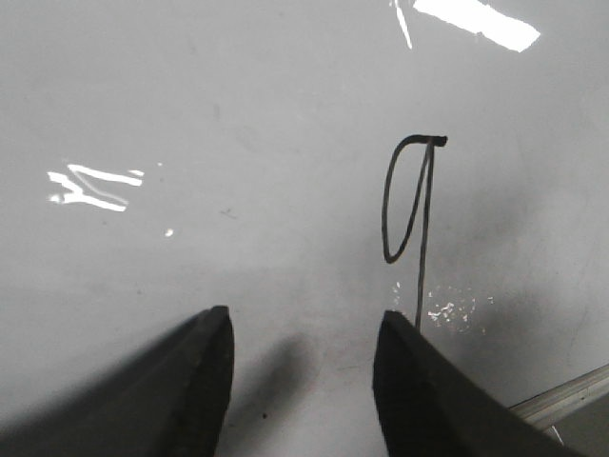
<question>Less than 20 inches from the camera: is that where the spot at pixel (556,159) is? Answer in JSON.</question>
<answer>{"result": true}</answer>
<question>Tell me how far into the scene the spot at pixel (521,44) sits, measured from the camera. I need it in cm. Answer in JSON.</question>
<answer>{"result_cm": 19.2}</answer>
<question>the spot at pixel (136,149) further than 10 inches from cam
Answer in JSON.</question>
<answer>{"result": false}</answer>
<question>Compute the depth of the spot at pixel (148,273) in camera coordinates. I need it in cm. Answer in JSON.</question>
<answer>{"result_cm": 11.5}</answer>
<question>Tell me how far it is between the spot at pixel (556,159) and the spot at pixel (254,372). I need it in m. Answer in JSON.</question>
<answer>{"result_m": 0.177}</answer>
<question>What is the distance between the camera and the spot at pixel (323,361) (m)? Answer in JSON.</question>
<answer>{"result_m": 0.156}</answer>
